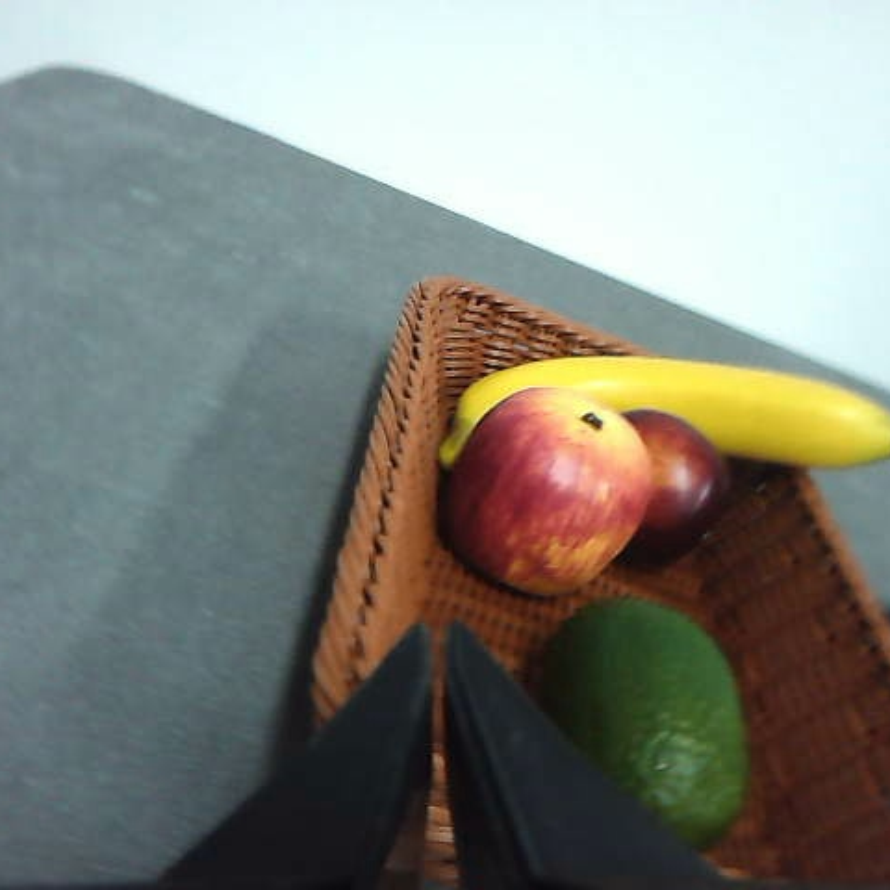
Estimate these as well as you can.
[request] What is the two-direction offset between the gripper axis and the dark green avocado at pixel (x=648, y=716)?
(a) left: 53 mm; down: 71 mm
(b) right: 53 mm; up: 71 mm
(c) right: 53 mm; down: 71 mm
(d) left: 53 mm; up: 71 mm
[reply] c
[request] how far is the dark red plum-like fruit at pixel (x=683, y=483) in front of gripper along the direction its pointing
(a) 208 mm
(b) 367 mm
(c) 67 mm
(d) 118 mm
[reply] a
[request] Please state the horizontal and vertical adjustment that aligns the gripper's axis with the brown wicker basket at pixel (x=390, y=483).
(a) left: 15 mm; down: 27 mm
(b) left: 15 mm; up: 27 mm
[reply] a
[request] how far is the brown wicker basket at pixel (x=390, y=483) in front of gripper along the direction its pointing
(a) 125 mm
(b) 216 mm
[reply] a
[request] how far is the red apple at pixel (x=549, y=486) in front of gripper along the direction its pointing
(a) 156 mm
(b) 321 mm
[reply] a
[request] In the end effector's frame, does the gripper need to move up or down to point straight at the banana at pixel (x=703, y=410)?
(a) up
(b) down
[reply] b
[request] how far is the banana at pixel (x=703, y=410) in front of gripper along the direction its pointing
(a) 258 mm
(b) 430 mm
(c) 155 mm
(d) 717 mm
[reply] a
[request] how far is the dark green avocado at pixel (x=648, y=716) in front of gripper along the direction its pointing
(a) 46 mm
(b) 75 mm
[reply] b
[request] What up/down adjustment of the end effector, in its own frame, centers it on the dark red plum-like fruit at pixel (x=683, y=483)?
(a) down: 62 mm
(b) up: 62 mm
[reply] a
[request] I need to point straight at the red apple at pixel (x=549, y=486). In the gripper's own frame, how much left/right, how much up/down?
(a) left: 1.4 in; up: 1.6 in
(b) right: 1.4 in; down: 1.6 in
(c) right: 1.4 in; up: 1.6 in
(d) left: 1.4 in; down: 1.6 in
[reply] b
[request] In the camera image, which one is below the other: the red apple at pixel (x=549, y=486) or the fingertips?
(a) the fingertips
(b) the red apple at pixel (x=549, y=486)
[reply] a
